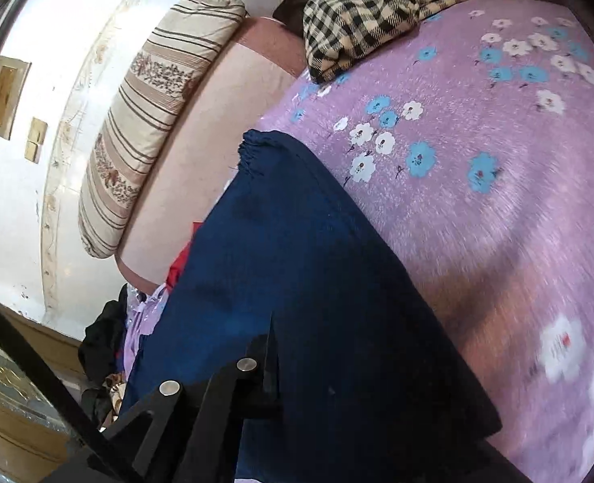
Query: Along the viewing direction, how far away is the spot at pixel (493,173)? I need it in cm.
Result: Around 8.9 centimetres
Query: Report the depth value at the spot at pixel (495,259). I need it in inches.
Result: Around 3.1 inches
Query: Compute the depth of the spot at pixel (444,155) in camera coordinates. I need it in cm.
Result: Around 11.6 centimetres
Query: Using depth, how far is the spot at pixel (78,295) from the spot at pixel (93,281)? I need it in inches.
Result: Around 6.9 inches
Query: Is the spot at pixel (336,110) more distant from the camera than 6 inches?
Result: Yes
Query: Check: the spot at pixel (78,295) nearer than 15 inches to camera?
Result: No
